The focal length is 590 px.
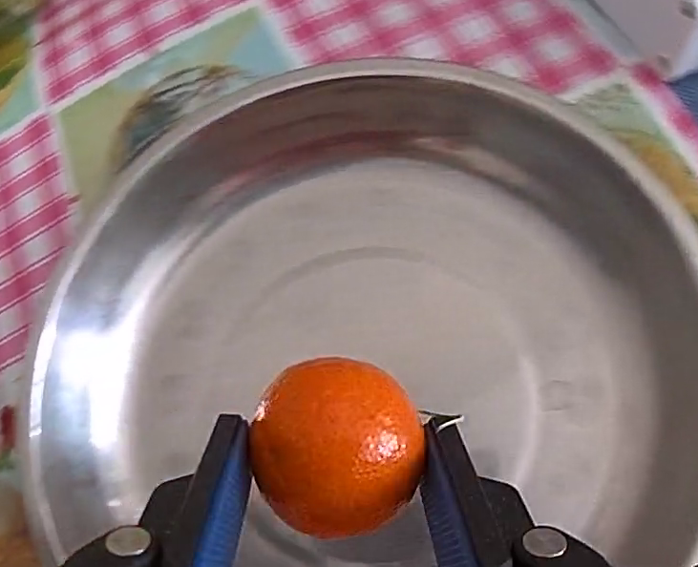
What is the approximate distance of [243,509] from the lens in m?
0.106

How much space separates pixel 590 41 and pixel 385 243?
13.6cm

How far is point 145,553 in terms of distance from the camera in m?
0.073

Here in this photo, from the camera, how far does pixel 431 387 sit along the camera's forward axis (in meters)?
0.194

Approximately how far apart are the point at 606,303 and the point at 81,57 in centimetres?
27.7

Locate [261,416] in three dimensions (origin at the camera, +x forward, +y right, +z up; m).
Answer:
(0.112, -0.017, -0.026)

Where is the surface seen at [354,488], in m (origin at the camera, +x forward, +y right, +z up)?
(0.101, 0.001, -0.037)

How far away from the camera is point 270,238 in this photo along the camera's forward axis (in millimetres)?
220

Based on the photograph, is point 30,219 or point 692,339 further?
point 30,219

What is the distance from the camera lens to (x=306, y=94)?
8.11 inches

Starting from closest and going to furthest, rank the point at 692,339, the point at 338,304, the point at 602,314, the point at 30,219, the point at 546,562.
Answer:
the point at 546,562 < the point at 692,339 < the point at 602,314 < the point at 338,304 < the point at 30,219

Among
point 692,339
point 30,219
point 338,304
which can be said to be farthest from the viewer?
point 30,219

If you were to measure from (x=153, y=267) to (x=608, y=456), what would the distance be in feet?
0.580

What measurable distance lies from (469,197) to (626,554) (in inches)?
5.36

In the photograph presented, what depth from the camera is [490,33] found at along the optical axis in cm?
24.1

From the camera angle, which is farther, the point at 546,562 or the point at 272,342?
the point at 272,342

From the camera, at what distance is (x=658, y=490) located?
0.159 meters

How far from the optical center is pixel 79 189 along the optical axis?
0.246 metres

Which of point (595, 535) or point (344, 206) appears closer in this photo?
point (595, 535)

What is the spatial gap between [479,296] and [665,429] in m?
0.079

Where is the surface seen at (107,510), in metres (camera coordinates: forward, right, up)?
(0.184, -0.085, -0.081)

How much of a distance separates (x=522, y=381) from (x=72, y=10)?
316 millimetres

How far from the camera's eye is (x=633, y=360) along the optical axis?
180 mm
